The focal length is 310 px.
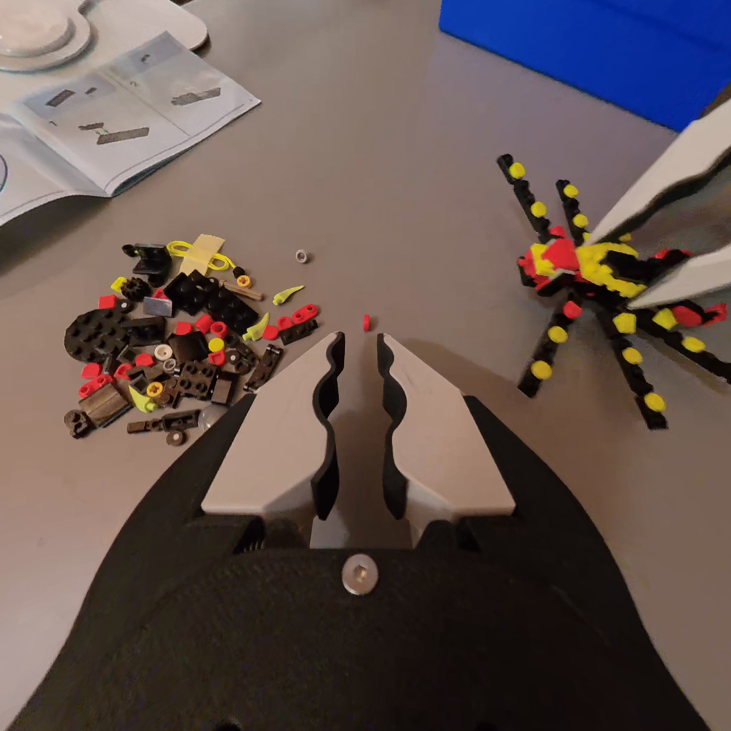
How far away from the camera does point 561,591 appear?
0.169 ft

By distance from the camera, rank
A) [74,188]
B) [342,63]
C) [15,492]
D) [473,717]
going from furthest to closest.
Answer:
[342,63]
[74,188]
[15,492]
[473,717]

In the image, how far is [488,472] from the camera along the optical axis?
0.07m

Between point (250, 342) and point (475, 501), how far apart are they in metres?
0.14

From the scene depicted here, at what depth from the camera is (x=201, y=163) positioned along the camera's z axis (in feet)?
0.70

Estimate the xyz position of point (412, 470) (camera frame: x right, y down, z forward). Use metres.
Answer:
(0.011, 0.025, 0.072)

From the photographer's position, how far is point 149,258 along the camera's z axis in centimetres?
18.0

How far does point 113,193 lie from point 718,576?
15.71 inches

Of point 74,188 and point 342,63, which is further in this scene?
point 342,63

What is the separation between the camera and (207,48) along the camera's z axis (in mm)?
258

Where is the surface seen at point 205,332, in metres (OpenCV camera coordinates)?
(-0.088, -0.018, 0.169)

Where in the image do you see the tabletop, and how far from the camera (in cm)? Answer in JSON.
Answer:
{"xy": [395, 158], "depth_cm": 23.0}

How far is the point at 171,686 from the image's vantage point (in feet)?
0.13

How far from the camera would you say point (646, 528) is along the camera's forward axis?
6.02 inches

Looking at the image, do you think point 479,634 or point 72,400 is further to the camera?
point 72,400

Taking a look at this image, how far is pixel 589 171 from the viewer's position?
240mm

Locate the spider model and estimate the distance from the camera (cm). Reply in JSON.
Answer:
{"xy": [593, 272], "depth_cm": 15.0}

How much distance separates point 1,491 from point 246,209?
0.633 feet

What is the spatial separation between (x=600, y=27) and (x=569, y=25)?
2.3 cm
